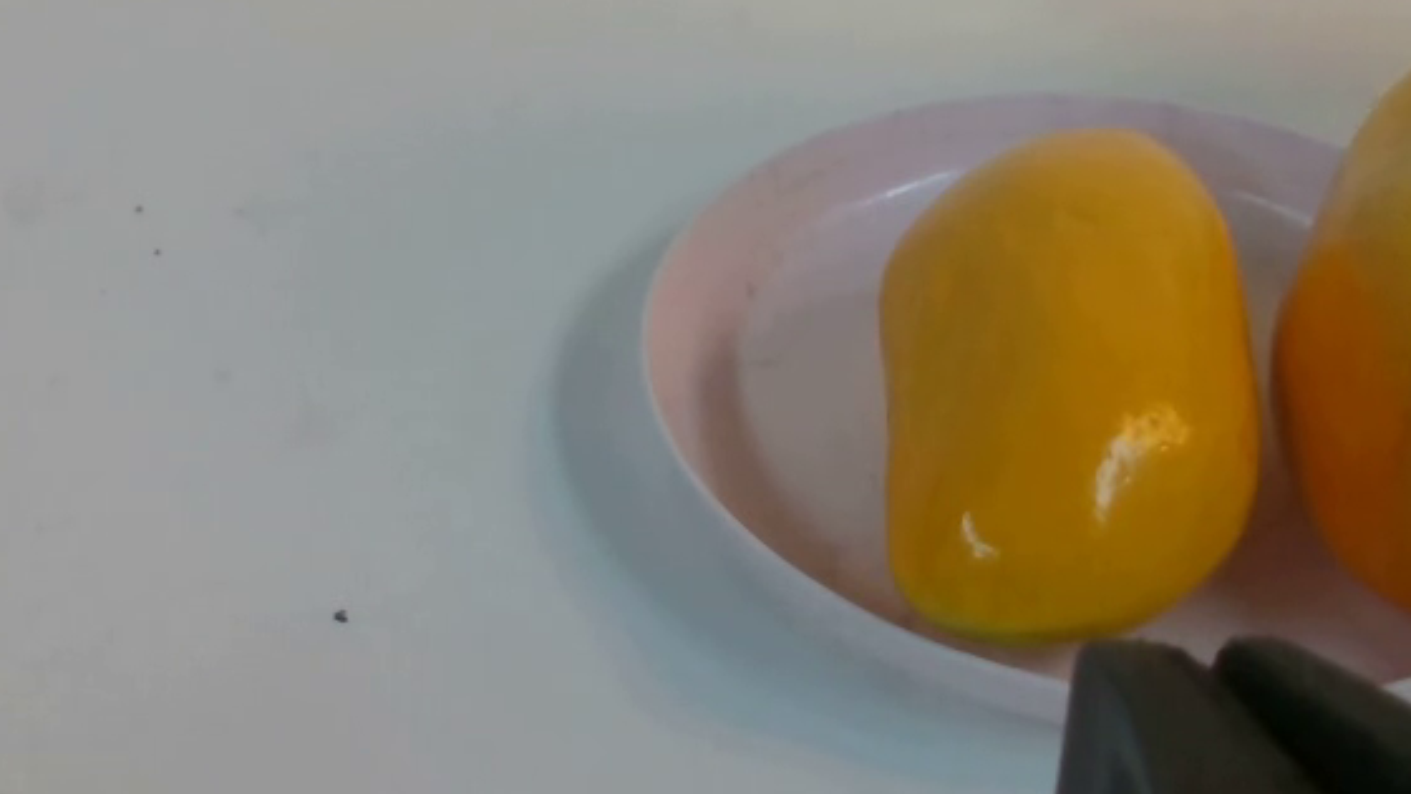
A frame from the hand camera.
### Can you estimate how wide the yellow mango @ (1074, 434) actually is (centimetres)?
6.1 centimetres

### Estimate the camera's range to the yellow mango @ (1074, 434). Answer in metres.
0.242 metres

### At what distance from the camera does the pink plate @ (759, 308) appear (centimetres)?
34.9 centimetres

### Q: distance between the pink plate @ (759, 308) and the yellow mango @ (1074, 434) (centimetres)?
11.8 centimetres

